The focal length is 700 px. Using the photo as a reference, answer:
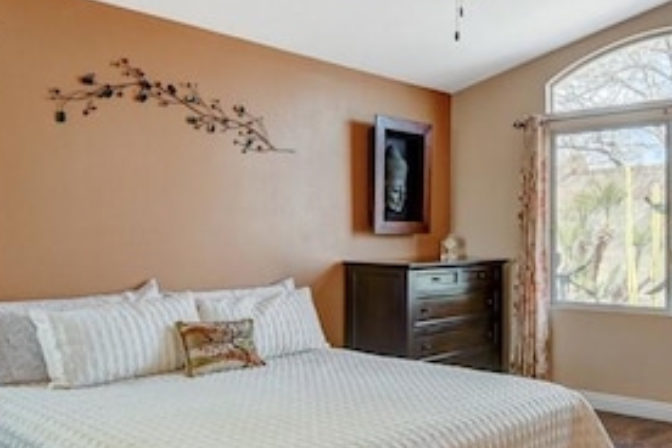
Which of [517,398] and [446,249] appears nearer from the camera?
[517,398]

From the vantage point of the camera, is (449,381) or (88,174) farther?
(88,174)

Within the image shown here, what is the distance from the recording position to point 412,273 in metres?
4.71

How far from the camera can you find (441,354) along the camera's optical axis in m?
4.93

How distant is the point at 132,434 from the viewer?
2.34m

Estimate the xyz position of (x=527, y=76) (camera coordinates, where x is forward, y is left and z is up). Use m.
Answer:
(5.48, -1.53, 1.16)

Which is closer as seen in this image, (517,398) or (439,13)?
(517,398)

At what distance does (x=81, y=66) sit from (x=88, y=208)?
2.39ft

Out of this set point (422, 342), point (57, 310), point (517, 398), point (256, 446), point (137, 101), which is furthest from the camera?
point (422, 342)

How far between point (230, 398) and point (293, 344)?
3.76 feet

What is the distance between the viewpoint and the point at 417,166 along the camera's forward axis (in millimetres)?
5584

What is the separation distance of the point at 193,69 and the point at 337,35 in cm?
96

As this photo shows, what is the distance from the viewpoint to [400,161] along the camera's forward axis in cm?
545

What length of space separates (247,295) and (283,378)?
0.91 m

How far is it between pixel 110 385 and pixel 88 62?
5.69 ft

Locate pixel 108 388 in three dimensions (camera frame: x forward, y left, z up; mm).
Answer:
(3044, 960, -709)

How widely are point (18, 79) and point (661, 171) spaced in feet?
13.2

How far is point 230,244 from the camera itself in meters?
4.42

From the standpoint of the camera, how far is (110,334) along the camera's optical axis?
325 centimetres

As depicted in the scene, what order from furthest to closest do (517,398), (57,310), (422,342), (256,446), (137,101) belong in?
(422,342)
(137,101)
(57,310)
(517,398)
(256,446)

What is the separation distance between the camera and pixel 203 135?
4.30m

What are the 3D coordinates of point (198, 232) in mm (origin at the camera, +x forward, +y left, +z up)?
(4260, 805, -61)

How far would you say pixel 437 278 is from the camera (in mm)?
4910
